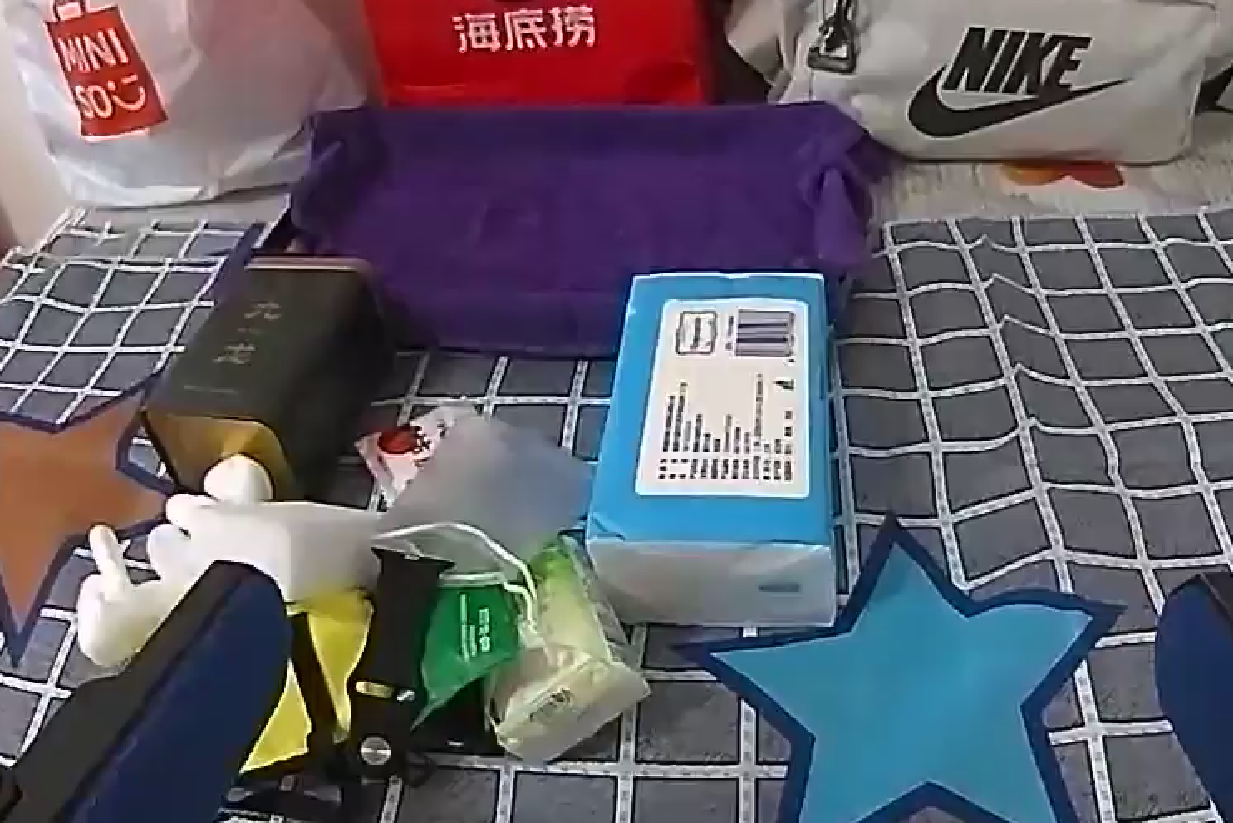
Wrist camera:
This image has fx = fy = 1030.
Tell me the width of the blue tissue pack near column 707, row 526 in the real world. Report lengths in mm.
88
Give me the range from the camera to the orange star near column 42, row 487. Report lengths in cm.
44.3
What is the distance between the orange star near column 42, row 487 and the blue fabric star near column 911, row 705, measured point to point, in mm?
439
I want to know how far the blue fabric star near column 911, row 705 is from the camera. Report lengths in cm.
34.6
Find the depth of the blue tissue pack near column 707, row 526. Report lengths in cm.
35.7
